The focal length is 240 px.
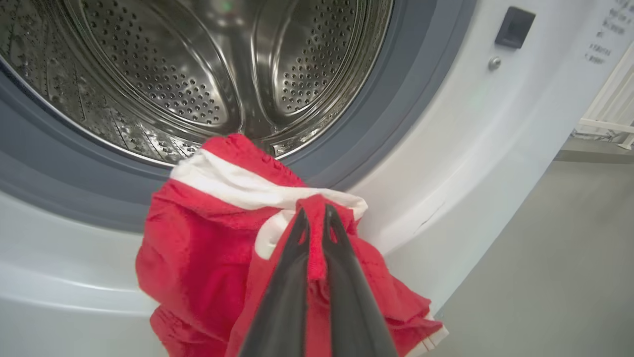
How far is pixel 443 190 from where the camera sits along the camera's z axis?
205 mm

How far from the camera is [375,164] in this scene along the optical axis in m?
0.200

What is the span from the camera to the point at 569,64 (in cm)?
14.9

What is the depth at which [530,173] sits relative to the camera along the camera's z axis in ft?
0.631

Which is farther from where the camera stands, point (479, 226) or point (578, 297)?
point (578, 297)

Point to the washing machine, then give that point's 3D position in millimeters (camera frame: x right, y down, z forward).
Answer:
(495, 149), at (139, -32, 185)

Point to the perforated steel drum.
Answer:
[198, 74]

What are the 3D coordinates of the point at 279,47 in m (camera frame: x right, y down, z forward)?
(-0.073, -0.264, 0.439)

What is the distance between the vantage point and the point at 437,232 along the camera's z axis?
22.3cm

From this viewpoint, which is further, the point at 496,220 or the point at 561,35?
the point at 496,220

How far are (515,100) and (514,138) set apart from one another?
0.091ft

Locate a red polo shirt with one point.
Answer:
(198,247)

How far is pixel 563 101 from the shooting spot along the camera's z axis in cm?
16.1

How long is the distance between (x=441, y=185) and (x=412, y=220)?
1.61 inches

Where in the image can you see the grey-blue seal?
[416, 69]

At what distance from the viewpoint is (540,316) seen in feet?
1.678

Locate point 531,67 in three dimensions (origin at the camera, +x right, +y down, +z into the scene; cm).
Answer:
(14.8, -8.5, 15.8)

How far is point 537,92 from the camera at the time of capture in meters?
0.163

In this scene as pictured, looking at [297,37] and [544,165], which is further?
[297,37]

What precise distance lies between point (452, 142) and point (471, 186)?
43 mm

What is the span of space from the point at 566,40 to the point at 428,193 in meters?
0.135
